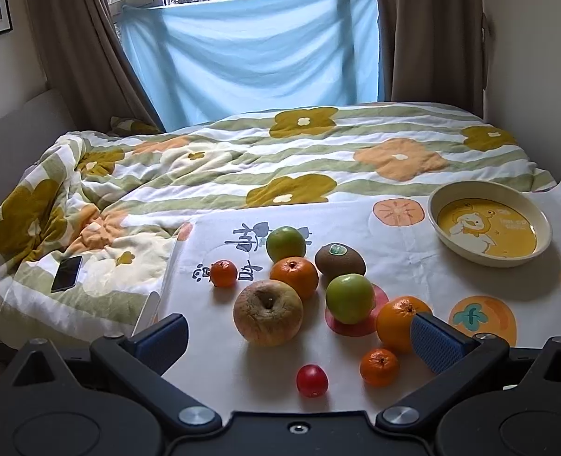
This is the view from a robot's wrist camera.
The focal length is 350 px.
Which would the camera see as farther away: pixel (22, 364) or pixel (414, 300)? Reply in plain English. Pixel (414, 300) is deeper.
What is the distance between the camera and pixel (280, 92)? Reply in plain English. Roughly 169 centimetres from the viewpoint.
Roughly how far is pixel (22, 364) from pixel (414, 300) in the actual scene? Reply in plain English. Roughly 34 centimetres.
Is pixel (130, 150) more than 300 centimetres from where the picture was taken? Return a boolean. false
Compute the depth of pixel (271, 191) in camera coordinates. Reply in plain English. 98 centimetres.
